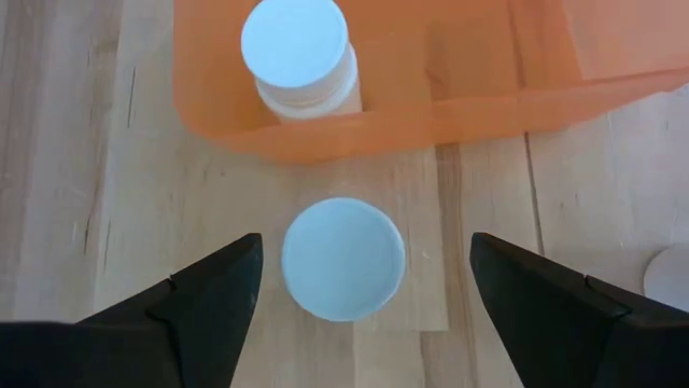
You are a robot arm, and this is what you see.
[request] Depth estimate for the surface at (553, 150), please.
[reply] The depth of the surface at (553, 150) is 17.0 centimeters.
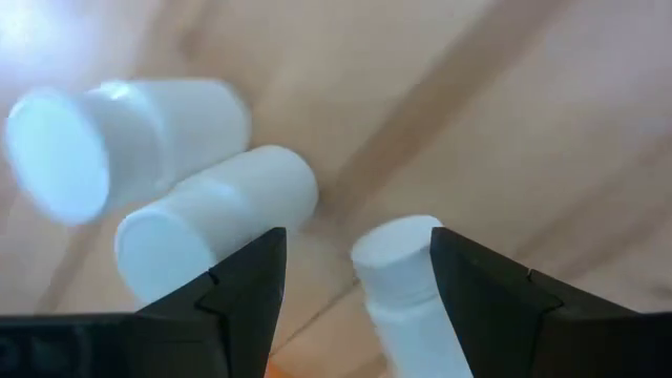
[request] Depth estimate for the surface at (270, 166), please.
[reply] The depth of the surface at (270, 166) is 13.3 centimeters.
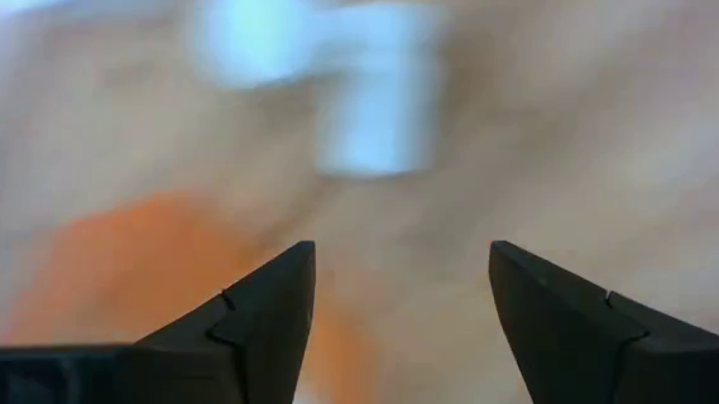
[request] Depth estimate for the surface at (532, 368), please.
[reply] The depth of the surface at (532, 368) is 8.5 centimeters.
